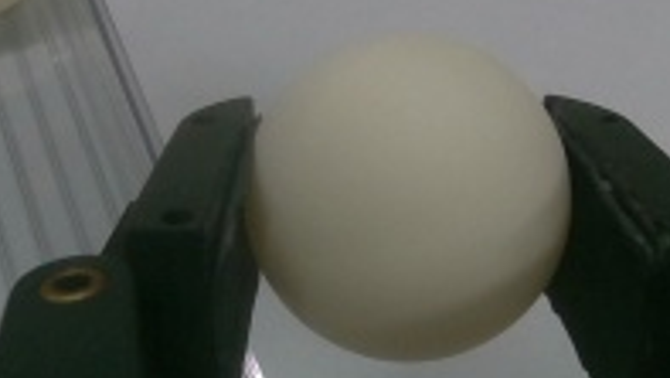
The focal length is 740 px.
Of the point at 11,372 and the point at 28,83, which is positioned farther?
the point at 28,83

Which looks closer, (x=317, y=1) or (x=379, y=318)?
(x=379, y=318)

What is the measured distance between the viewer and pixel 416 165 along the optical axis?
65 millimetres

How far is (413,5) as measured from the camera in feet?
0.834

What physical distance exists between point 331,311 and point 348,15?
7.13 inches

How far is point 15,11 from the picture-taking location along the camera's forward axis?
229mm

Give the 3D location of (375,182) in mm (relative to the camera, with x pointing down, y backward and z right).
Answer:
(-1, -66, 4)

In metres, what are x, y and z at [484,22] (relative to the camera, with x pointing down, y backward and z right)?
(-0.059, -0.256, 0.053)

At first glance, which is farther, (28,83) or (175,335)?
(28,83)

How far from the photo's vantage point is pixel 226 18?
24.0 centimetres

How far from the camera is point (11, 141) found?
8.29 inches

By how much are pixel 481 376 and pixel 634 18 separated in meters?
0.148

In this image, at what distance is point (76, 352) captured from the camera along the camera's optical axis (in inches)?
2.44

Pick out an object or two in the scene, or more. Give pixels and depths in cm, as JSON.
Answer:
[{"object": "ball", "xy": [406, 199], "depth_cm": 6.6}]

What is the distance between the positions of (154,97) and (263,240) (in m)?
0.147

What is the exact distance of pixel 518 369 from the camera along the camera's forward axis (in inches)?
8.00

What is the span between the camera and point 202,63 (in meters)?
0.231

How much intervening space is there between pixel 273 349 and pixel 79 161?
3.04 inches
